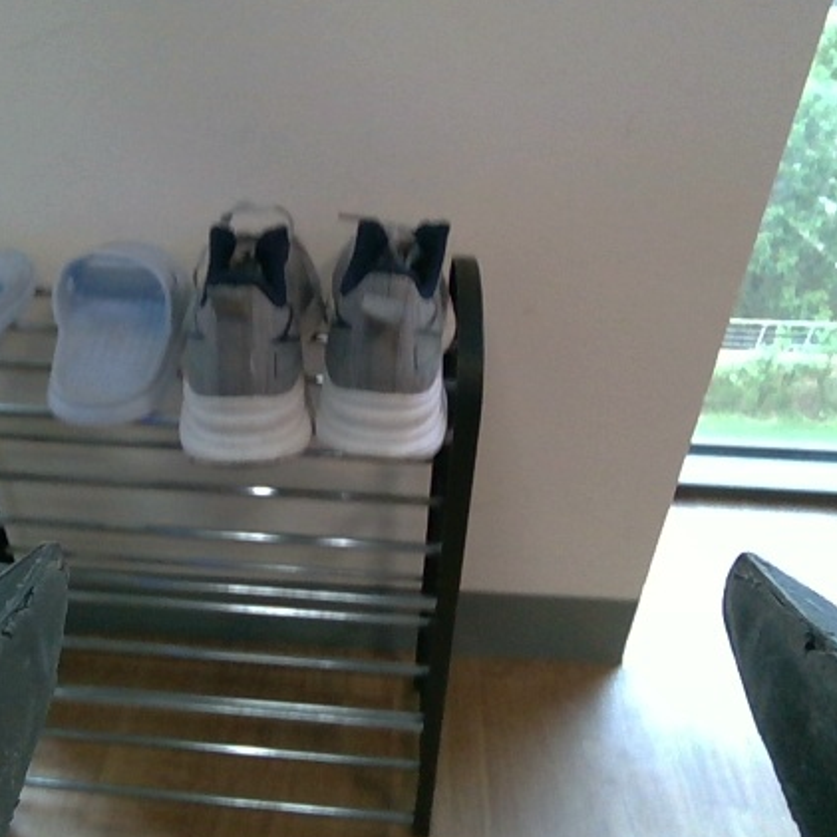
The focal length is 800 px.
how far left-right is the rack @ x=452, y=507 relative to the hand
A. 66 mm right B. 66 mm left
A. 66 mm right
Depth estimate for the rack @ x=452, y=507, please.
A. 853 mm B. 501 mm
B. 501 mm
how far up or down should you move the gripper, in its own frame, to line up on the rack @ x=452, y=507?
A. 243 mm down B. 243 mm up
A. 243 mm down
